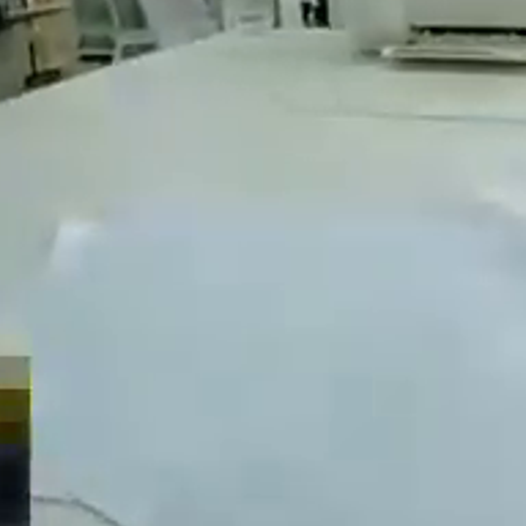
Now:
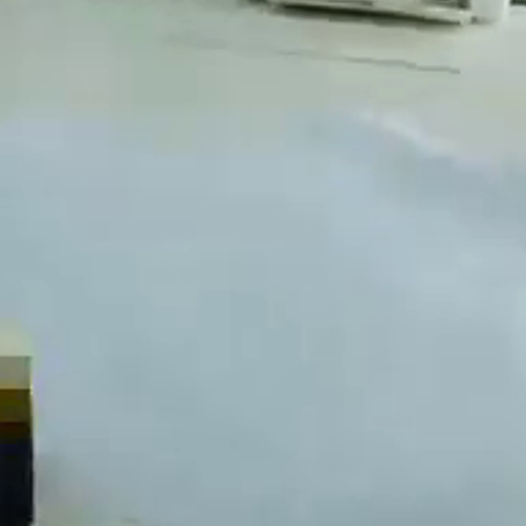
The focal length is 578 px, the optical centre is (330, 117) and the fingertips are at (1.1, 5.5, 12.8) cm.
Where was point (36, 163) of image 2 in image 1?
[167, 259]
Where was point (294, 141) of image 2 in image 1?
[411, 224]
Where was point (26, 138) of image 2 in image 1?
[156, 227]
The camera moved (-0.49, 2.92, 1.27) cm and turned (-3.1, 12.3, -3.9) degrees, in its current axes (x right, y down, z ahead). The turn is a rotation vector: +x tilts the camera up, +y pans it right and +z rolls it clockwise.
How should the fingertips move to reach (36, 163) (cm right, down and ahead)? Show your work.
Match in image 1: (167, 259)
Lens distortion: significant, but it mostly cancels in the depth
With the camera's turn undone = (167, 259) rotated by (3.1, -12.3, 3.9) degrees = (16, 221)
Shift in y = 221 − 163 = 58 px
Pixels from centre = 221 − 117 = 104 px
Depth = (focal length × move down − pixels from centre × move ahead) / shift = (578 × 2.92 − 104 × 1.27) / 58 = (1687.76 − 132.08) / 58 = 1555.68 / 58 = 26.8 cm
Right of the camera ≈ -15.0 cm
Down from the camera ≈ 2.3 cm
Offset = (right, down, depth) − fingertips = (-15.0, 2.3, 26.8) − (1.1, 5.5, 12.8) = (-16.1, -3.2, 14.0) cm
Would closing now pinch that exact spot? no
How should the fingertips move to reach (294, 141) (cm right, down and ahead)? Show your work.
Match in image 1: (411, 224)
Lens distortion: small
With the camera's turn undone = (411, 224) rotated by (3.1, -12.3, 3.9) degrees = (280, 192)
Shift in y = 192 − 141 = 51 px
Pixels from centre = 192 − 117 = 75 px
Depth = (focal length × move down − pixels from centre × move ahead) / shift = (578 × 2.92 − 75 × 1.27) / 51 = (1687.76 − 95.25) / 51 = 1592.51 / 51 = 31.2 cm
Right of the camera = (x − centre x) × depth / focal length = (294 − 330) × 31.2 / 578 = -1.9 cm
Down from the camera = (y − centre y) × depth / focal length = (141 − 117) × 31.2 / 578 = 1.3 cm
Offset = (right, down, depth) − fingertips = (-1.9, 1.3, 31.2) − (1.1, 5.5, 12.8) = (-3.0, -4.2, 18.4) cm
Would closing now pinch that exact spot? no
